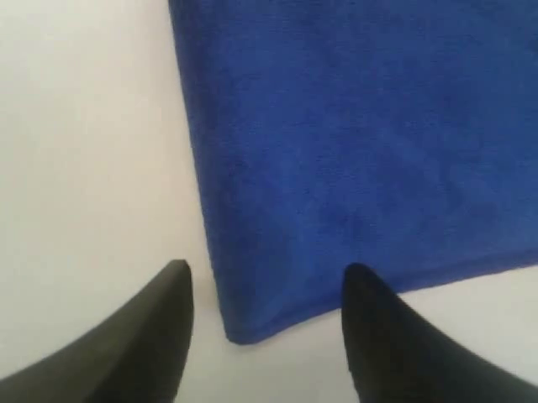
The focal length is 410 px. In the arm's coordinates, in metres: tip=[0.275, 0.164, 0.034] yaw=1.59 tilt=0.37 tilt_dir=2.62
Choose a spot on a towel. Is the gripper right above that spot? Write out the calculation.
Towel: at (353, 126)
Spot straight below the gripper: (251, 272)
Offset right in the picture ≈ 0.038 m
Offset up in the picture ≈ 0.051 m
Picture right, in the arm's axes = (cos(yaw), sin(yaw)) = (cos(1.59), sin(1.59)) = (-0.019, 1.000)
Picture up, in the arm's axes = (-sin(yaw), cos(yaw)) = (-1.000, -0.019)
Move = offset right × picture right + offset up × picture up = 0.038 × (-0.019, 1.000) + 0.051 × (-1.000, -0.019) = (-0.052, 0.037) m
Target = tip + move = (0.275, 0.164) + (-0.052, 0.037) = (0.223, 0.201) m
Distance to move = √((-0.052)² + 0.037²) = 0.064 m
Lined up (within 0.02 m)? 0.064 ≥ 0.02, so no
